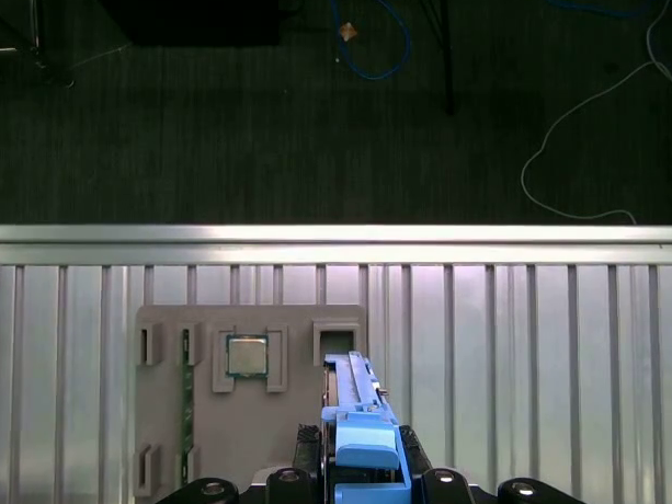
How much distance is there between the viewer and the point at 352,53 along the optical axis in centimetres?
125.5

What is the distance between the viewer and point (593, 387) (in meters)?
0.405

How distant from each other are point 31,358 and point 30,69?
3.882ft

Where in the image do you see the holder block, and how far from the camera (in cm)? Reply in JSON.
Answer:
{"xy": [179, 431], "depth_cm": 37.9}

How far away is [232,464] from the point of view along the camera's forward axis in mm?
379

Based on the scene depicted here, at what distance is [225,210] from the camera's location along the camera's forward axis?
1.209m

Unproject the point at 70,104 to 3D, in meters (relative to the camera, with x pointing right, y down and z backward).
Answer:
(-0.749, -0.416, -1.211)

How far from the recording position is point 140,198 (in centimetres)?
120.1

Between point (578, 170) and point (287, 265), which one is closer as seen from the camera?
point (287, 265)

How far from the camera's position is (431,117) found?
4.117ft

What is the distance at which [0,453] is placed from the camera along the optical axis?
0.380 m

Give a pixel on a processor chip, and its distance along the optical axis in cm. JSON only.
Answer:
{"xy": [247, 354], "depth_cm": 37.4}

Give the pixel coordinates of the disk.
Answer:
(357, 403)

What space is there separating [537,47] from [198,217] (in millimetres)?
1107

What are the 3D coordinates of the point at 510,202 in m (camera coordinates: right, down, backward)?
(0.501, -0.143, -1.252)

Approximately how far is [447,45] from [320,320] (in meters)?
1.053

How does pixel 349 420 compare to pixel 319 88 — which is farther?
pixel 319 88

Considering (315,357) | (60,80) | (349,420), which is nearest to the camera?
(349,420)

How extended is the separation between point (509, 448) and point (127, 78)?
1.304 m

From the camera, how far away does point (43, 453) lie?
1.250 feet
